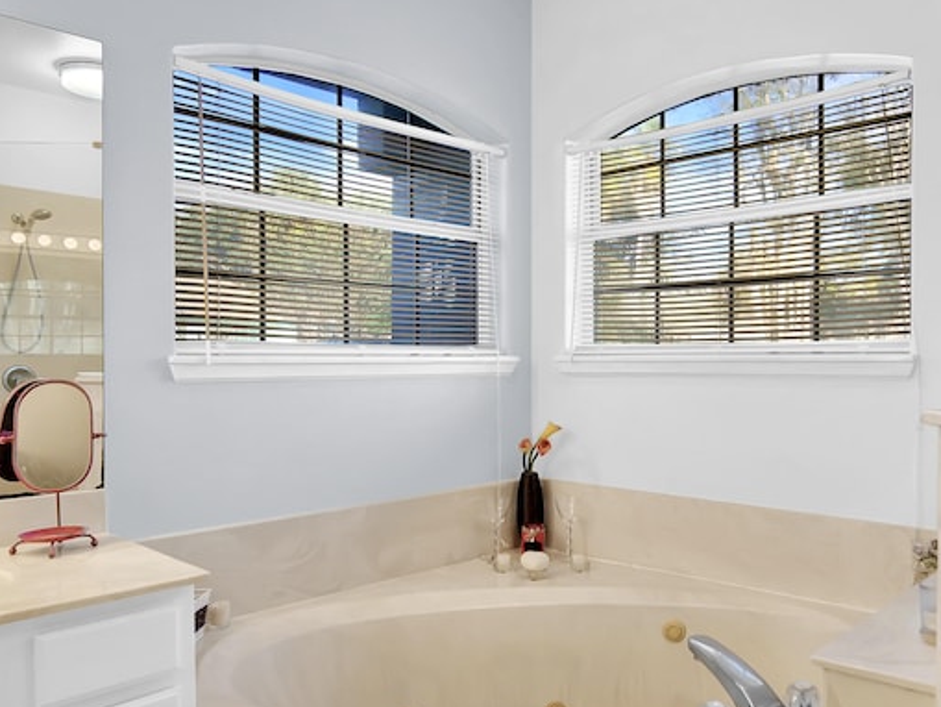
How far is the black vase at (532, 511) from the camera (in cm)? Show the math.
Edge pixels: (528, 468), (532, 550)
Physical span: about 29.1 cm
Span in the image = sqrt((532 - 528)^2 + (550 - 468)^2) = 82 px
Focal length: about 840 px
Depth = focal length * physical span / span in the image = 840 * 29.1 / 82 = 298.1 cm
